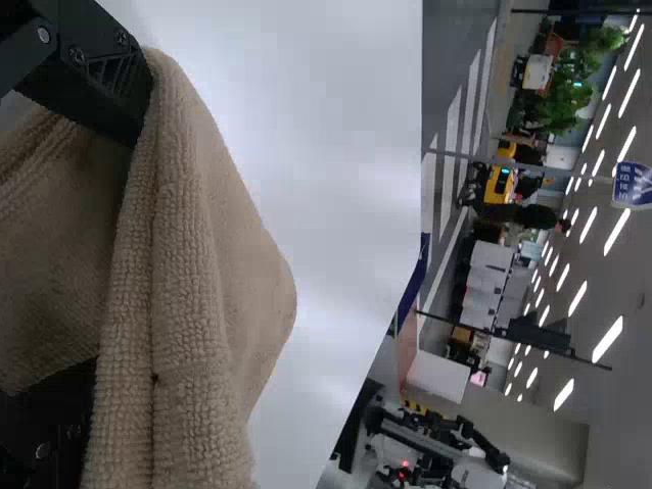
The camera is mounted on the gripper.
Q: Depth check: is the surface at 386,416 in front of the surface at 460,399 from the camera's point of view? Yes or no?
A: Yes
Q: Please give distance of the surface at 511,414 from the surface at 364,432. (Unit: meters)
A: Around 3.75 meters.
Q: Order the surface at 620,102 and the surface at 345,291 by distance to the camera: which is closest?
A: I'd say the surface at 345,291.
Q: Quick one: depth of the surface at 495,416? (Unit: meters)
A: Roughly 5.88 meters from the viewpoint.
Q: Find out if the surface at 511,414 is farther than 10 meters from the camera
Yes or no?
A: No
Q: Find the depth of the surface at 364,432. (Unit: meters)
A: Its depth is about 3.17 meters.
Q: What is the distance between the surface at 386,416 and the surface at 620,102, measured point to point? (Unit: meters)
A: Around 7.93 meters.
